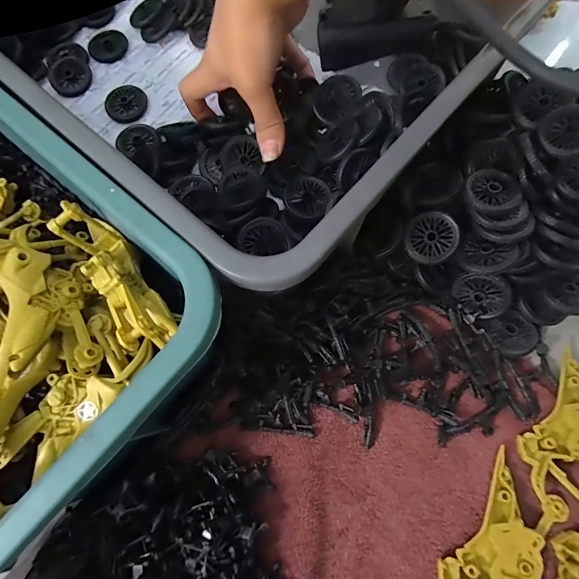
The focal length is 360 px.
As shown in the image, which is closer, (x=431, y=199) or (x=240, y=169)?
(x=431, y=199)

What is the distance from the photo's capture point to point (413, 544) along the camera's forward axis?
0.732ft

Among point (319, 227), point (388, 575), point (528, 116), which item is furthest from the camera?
point (528, 116)

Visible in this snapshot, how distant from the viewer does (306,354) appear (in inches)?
9.50

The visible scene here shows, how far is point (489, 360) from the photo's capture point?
0.254 meters

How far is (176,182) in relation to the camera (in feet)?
0.961

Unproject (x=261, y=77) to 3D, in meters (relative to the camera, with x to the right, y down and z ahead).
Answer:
(-0.018, -0.138, 0.230)

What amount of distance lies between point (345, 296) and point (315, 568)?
16.9cm

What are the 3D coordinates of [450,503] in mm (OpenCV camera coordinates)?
(104, 138, 230)

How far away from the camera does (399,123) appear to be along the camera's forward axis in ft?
0.846

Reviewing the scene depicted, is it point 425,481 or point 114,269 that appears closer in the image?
point 114,269

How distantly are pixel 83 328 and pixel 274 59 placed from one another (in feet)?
0.662

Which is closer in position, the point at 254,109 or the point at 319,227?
the point at 319,227

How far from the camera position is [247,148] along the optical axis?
11.31 inches

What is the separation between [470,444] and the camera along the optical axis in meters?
0.243

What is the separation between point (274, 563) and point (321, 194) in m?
0.248

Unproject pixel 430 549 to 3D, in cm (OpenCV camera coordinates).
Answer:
(8.8, 16.2, 22.2)

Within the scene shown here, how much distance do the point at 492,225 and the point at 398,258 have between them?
0.218 feet

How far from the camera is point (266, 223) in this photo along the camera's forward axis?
0.833 feet

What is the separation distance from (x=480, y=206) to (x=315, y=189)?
11.6cm

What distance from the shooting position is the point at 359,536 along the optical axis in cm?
22.5

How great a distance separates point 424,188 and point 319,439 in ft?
0.627

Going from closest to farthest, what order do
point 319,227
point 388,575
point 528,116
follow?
point 319,227, point 388,575, point 528,116
